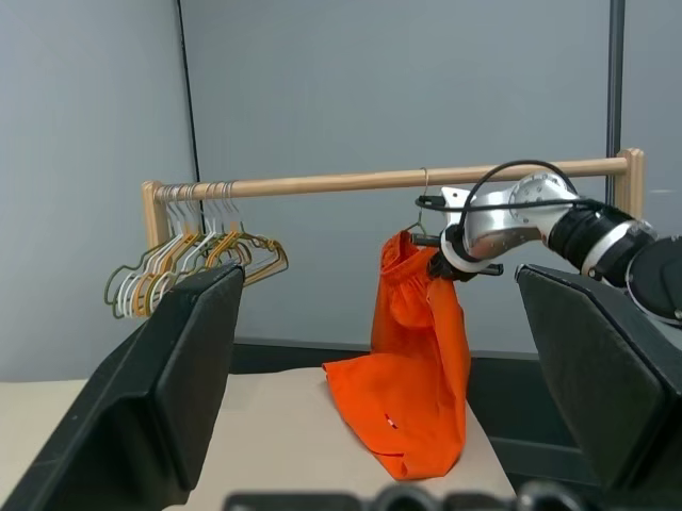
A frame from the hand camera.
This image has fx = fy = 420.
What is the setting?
It is a robot workspace with a pale tabletop and plain grey panels behind it.
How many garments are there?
Just one.
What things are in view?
A wooden rail with several hangers, an orange garment, a robot arm, a pale tabletop and dark gripper fingers are in view.
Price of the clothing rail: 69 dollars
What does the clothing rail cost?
The clothing rail costs 69 dollars.
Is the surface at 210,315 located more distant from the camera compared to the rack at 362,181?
No
